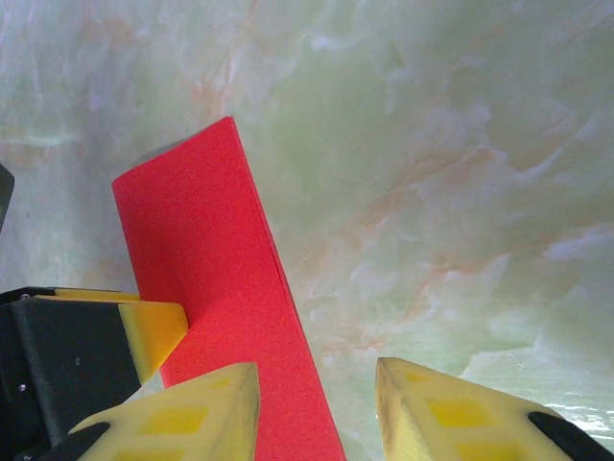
Input: For my depth test, please say which of the surface at (x=288, y=141) and the surface at (x=168, y=46) is the farther object. Tell me briefly.
Output: Probably the surface at (x=168, y=46).
Input: distance between the surface at (x=153, y=432) and the surface at (x=435, y=235), in m? Tell me briefly.
Output: Approximately 0.099 meters.
Input: Can you tell if the surface at (x=304, y=264) is closer to the camera than the surface at (x=530, y=23)? (yes/no)
Output: No
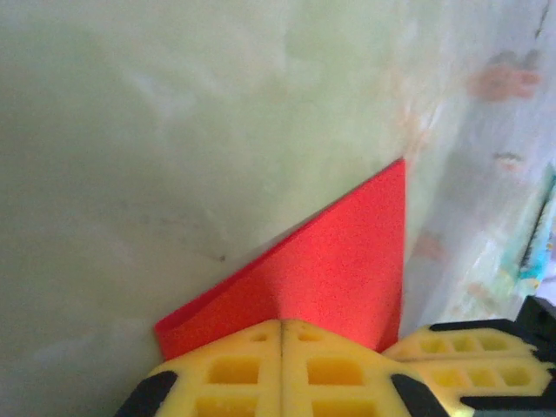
Input: For my depth test, please say which of the surface at (x=406, y=308) and the surface at (x=203, y=372) is the farther object. Tell me briefly.
Output: Probably the surface at (x=406, y=308).
Input: distance between the surface at (x=382, y=353) and the surface at (x=217, y=93), in m? Tell me briefly.
Output: Approximately 0.134 meters.
Input: Can you tell if the surface at (x=416, y=113) is closer to the camera than the surface at (x=382, y=353)? (yes/no)
Output: Yes
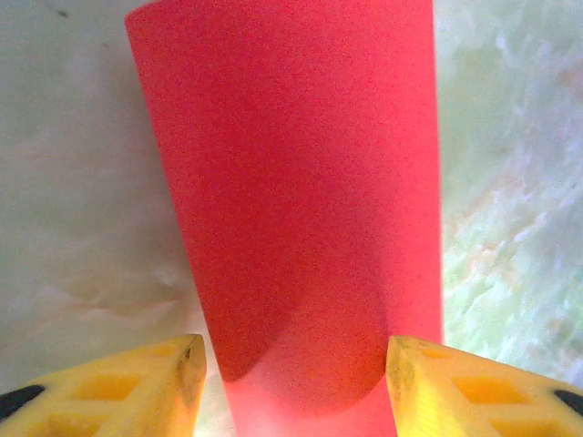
Input: For my depth test, please say which of the surface at (x=129, y=334) and the surface at (x=183, y=94) is the farther object. Tell me briefly.
Output: Probably the surface at (x=129, y=334).
Input: distance between the surface at (x=22, y=119) and the surface at (x=439, y=374), in m? Tell me briefly.
Output: Approximately 0.094 meters.
Input: Can you tell if the surface at (x=393, y=377) is closer to the camera than the surface at (x=237, y=421)? (yes/no)
Output: Yes
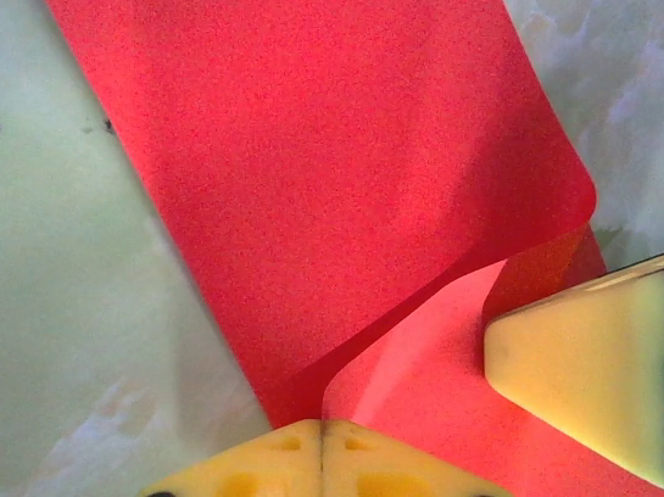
Input: For my depth test, please say which of the surface at (x=65, y=468) and the surface at (x=501, y=253) is the farther object. Tell me briefly.
Output: Probably the surface at (x=501, y=253).
Input: distance between the surface at (x=65, y=468) and the surface at (x=289, y=93), in m? Tell me briefly.
Output: Approximately 0.079 meters.
Input: Can you tell if the surface at (x=604, y=33) is closer to the camera than the surface at (x=289, y=93)? (yes/no)
Output: No
